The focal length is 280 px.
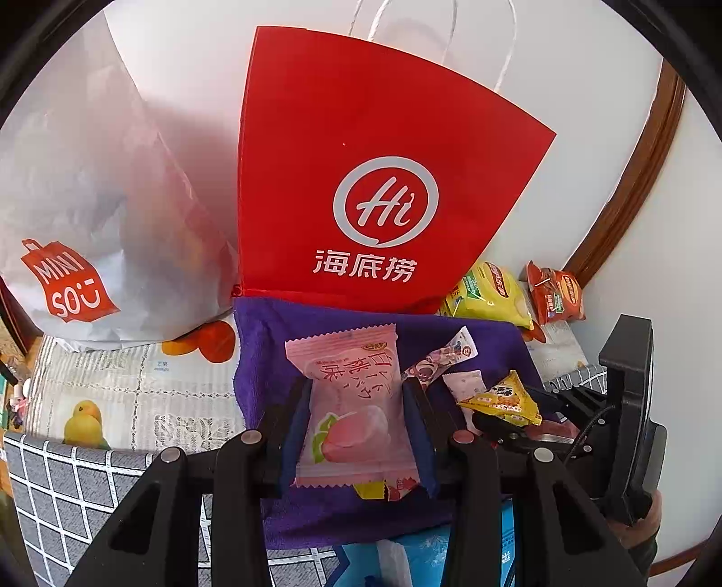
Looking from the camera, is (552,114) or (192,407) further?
(552,114)

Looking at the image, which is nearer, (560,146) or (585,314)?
(560,146)

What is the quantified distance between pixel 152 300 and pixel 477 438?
23.5 cm

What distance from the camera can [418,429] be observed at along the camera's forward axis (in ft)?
0.277

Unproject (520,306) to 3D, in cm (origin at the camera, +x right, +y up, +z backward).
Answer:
(26.3, 1.2, -38.8)

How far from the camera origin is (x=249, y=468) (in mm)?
62

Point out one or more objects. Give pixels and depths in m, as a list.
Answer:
- pink peach-flavour packet [356, 406]: 0.105 m
- red paper bag [374, 180]: 0.184 m
- purple cloth [270, 342]: 0.245 m

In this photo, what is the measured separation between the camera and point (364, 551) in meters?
0.167

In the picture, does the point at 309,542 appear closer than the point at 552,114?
Yes

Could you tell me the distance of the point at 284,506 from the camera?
157 mm

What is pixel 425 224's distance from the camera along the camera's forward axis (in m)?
0.222

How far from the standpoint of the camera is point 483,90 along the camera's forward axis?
12.6 cm

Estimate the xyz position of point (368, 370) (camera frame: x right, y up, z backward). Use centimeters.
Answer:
(0.6, -2.4, -11.6)

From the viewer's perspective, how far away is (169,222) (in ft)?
0.546

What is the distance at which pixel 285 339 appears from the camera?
0.256m

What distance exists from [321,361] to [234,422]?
150mm

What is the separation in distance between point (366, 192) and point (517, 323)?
1.064 feet

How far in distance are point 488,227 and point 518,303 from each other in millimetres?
221
